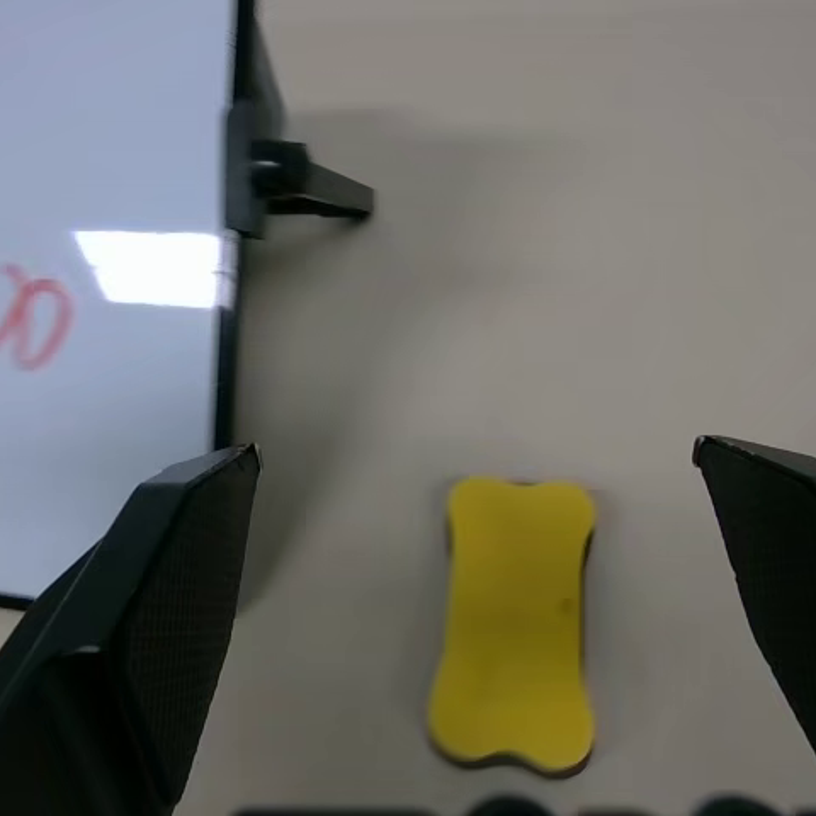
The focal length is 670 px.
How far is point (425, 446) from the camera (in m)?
0.200
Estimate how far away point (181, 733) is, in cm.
7.2
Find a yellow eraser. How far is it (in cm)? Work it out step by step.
Position in the image: (519, 619)
Opposite edges: (508, 763), (525, 483)
Span in the image = sqrt((525 - 508)^2 + (763 - 483)^2) = 281 px
True span ≈ 7.1 cm
Distance = focal length * true span / span in the image = 670 * 7.1 / 281 = 16.9 cm
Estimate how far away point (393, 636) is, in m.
0.185
